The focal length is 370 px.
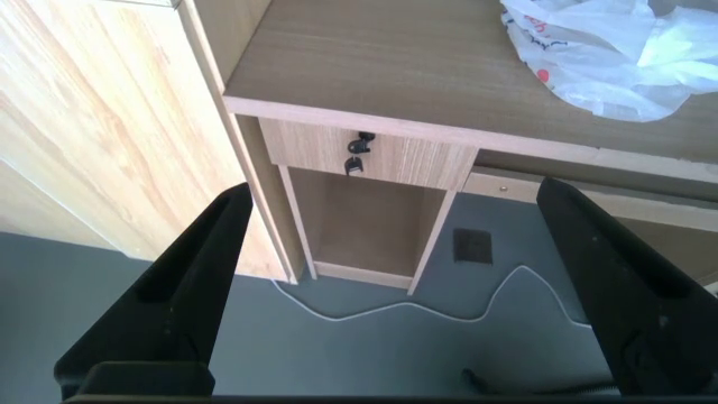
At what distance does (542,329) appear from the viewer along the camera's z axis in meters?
0.996

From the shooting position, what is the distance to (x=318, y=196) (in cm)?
84.3

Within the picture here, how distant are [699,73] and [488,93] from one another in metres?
0.215

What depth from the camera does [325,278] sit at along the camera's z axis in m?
1.051

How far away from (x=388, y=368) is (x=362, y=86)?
74.3cm

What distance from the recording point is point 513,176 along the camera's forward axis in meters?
0.505

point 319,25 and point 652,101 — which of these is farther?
point 319,25

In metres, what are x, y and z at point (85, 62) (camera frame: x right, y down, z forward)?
(-0.311, -0.169, 0.404)

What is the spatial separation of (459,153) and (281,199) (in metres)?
0.370

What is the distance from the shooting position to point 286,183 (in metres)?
0.620

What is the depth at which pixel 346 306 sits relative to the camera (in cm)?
101.3

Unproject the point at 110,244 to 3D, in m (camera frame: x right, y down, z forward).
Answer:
(-0.639, 0.080, 0.917)

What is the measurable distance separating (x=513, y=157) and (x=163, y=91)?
0.459m

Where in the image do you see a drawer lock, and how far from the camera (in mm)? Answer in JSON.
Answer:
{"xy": [358, 148], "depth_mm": 459}

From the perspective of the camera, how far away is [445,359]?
952 mm

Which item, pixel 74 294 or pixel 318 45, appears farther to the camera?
pixel 74 294

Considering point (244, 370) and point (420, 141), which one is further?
point (244, 370)

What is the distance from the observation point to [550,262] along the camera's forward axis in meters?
1.095
